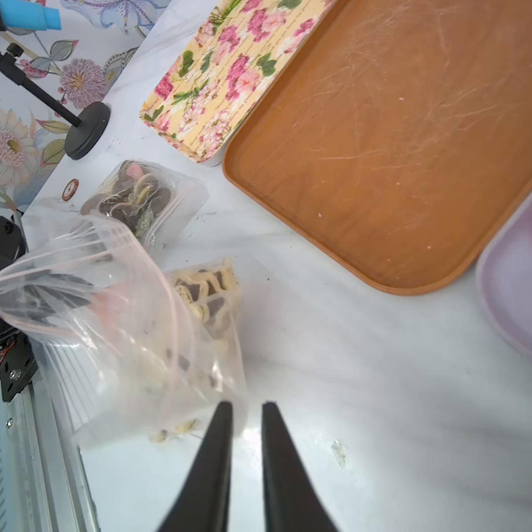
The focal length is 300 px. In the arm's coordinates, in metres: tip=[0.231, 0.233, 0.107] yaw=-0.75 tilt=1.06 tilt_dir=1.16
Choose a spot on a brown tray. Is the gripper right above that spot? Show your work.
Brown tray: pixel (427, 104)
Where the gripper would land: (336, 428)
Offset right in the image ≈ 0.091 m
Offset up in the image ≈ 0.185 m
Image right, in the arm's axes = (cos(yaw), sin(yaw)) = (cos(-0.75), sin(-0.75)) = (0.732, -0.682)
Image up, in the arm's axes = (-sin(yaw), cos(yaw)) = (0.682, 0.732)
Move = offset right · image right + offset up · image up = 0.091 · (0.732, -0.682) + 0.185 · (0.682, 0.732) = (0.193, 0.073) m
Target = tip + move = (0.231, 0.233) + (0.193, 0.073) = (0.424, 0.306) m
Distance to move = √(0.193² + 0.073²) = 0.206 m
Lined up (within 0.02 m)? 0.206 ≥ 0.02, so no
